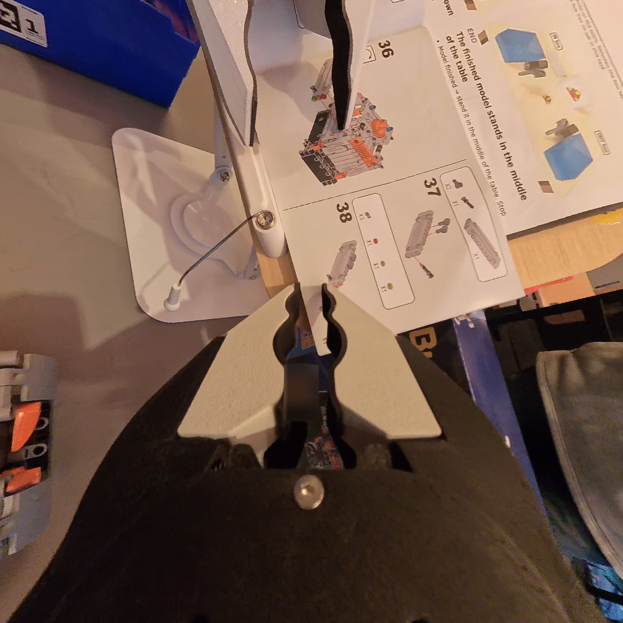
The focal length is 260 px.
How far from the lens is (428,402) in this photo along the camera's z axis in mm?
71

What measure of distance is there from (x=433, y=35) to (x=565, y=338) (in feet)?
3.672

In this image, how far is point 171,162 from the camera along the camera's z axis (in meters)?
0.311

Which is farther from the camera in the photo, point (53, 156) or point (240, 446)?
point (53, 156)

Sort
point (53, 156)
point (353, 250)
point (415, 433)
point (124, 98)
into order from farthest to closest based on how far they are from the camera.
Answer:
point (124, 98) > point (53, 156) > point (353, 250) > point (415, 433)

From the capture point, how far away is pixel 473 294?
0.494ft

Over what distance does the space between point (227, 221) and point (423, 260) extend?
0.863 feet

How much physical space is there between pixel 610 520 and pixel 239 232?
784 millimetres

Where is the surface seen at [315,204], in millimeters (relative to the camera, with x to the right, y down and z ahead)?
(2, -64, 157)

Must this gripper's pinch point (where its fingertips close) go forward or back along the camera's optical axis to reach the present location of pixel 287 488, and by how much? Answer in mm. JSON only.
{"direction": "back", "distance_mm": 103}

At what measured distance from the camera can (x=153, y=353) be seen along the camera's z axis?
249 mm

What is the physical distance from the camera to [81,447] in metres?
0.201

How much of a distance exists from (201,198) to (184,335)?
171 millimetres

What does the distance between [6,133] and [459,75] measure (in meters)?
0.359

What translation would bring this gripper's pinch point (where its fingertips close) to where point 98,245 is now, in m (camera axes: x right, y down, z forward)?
(-0.199, -0.047, 0.092)

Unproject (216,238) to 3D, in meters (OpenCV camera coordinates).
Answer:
(-0.114, -0.088, 0.315)

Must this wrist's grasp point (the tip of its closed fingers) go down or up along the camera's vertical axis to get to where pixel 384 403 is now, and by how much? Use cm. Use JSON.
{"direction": "down", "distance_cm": 4.0}

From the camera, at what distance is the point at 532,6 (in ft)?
0.557

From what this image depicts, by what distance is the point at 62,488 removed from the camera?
0.189 meters

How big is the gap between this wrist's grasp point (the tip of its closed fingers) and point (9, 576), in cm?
26.3

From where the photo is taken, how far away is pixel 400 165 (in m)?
0.159

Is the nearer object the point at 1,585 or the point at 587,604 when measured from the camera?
the point at 587,604

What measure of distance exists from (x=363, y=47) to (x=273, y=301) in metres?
0.138

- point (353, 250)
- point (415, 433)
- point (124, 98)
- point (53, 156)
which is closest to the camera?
point (415, 433)

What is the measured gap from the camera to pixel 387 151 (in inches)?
6.28

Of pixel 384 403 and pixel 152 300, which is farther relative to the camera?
pixel 152 300

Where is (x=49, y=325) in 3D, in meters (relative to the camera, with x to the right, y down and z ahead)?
(-0.209, 0.011, 0.208)
